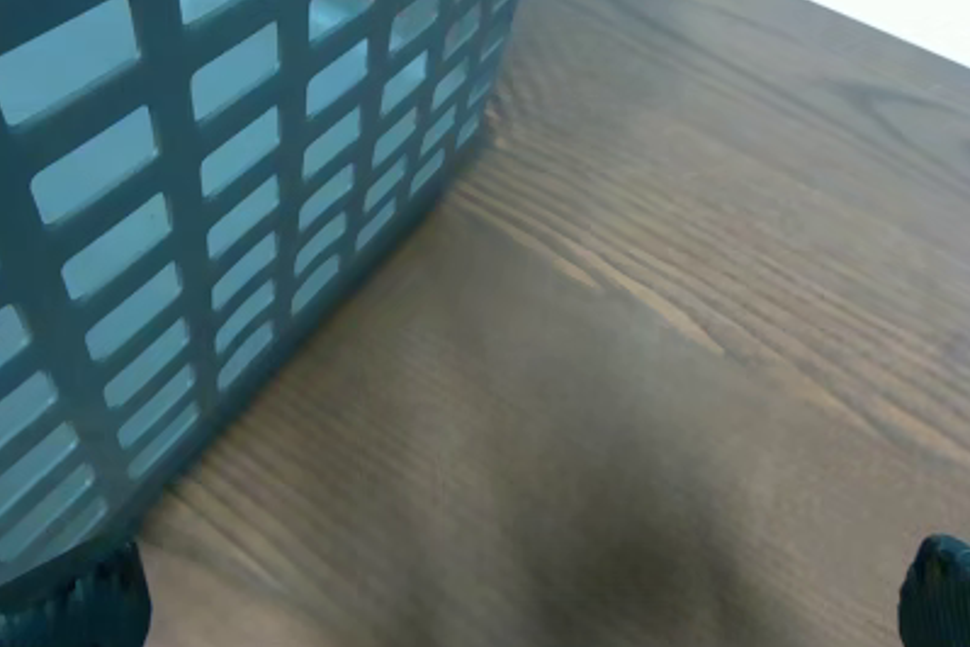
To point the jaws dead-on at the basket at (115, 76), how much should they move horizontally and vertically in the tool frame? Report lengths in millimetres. left 67 mm, up 48 mm
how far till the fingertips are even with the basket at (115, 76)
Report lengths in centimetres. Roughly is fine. about 6 cm
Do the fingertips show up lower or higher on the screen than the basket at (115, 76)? lower
